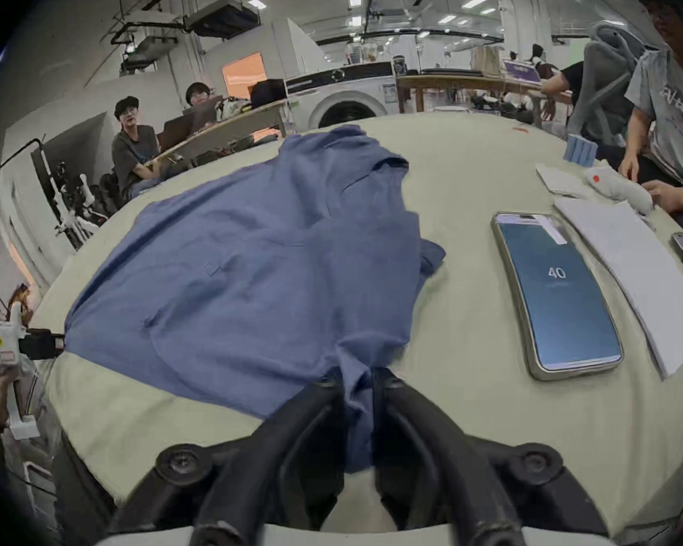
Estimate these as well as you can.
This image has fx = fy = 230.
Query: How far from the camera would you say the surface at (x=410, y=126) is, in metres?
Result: 0.569
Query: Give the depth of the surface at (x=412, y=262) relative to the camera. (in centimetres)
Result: 14.4
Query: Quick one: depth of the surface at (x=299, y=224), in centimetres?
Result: 24.7
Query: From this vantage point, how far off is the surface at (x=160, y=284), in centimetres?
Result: 20.6
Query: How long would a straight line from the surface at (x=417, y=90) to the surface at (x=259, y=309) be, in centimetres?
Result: 138.8
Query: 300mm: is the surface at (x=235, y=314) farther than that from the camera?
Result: no
